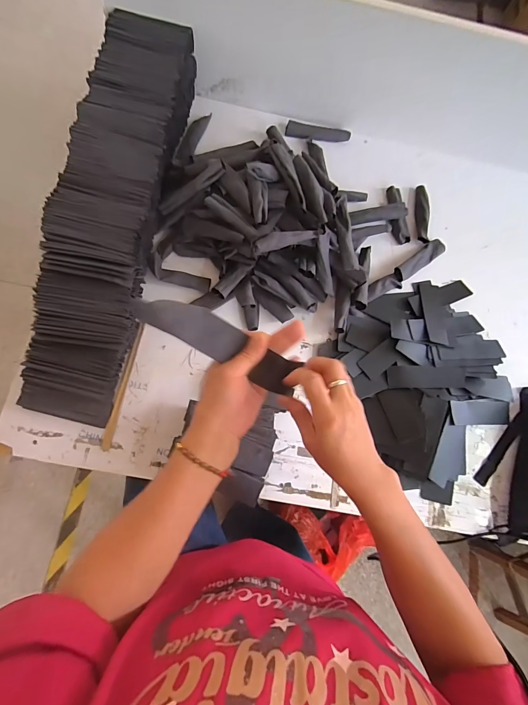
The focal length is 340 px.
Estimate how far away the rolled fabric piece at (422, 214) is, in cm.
78.1
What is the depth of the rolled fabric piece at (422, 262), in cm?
75.4
